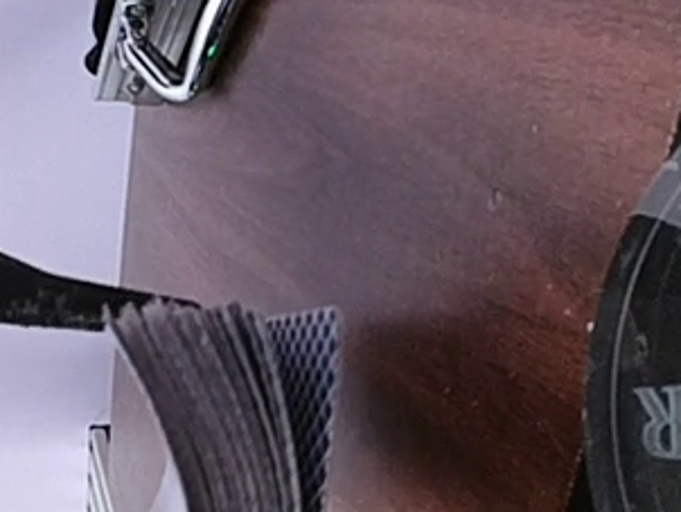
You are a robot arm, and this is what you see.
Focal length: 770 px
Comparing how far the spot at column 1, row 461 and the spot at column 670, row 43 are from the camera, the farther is the spot at column 1, row 461.
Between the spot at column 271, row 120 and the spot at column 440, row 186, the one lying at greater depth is the spot at column 271, row 120.
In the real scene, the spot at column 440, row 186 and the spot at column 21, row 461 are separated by twenty inches, point to point.
